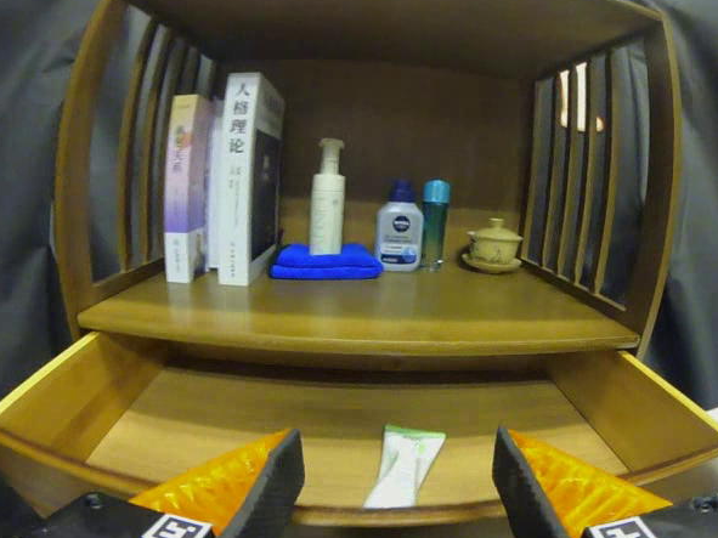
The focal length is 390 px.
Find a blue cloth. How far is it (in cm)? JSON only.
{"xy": [349, 265], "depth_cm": 47.9}
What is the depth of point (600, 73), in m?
0.416
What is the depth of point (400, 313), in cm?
36.8
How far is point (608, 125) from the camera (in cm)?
39.9
